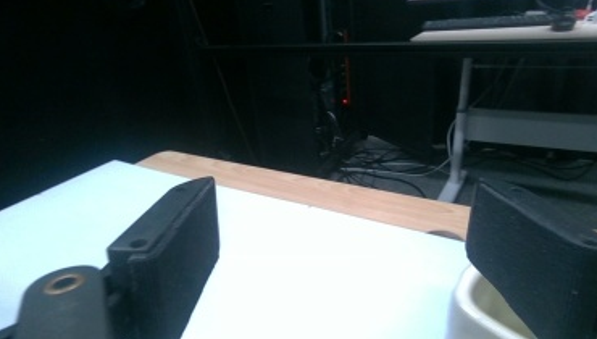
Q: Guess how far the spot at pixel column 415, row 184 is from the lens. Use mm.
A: ~1729 mm.
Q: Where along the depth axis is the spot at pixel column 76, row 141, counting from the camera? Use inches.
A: ~41.6 in.
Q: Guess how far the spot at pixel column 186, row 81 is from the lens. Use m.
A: ~1.318 m.
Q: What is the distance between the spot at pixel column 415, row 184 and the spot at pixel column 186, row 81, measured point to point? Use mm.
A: ~1153 mm.
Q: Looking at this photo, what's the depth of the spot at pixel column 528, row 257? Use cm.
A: ~7.2 cm.
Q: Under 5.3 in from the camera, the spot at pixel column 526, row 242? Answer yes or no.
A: Yes.
